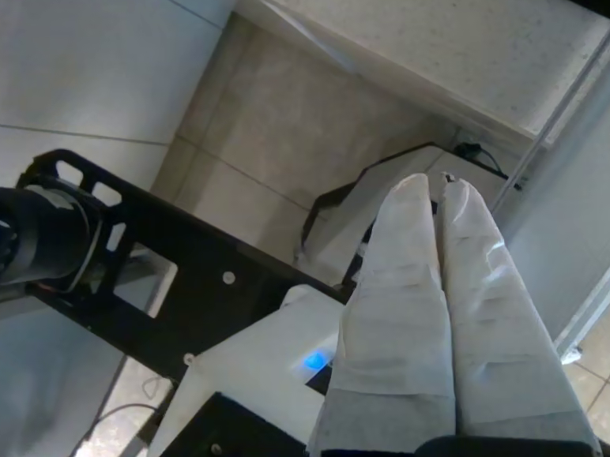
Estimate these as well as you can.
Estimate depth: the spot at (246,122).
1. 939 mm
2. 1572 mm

2

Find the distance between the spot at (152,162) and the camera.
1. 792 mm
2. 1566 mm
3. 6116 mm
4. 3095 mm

2

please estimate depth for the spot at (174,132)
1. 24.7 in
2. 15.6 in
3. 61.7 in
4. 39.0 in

3

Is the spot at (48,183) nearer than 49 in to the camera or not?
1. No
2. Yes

2

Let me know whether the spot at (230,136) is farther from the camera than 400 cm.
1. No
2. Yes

1

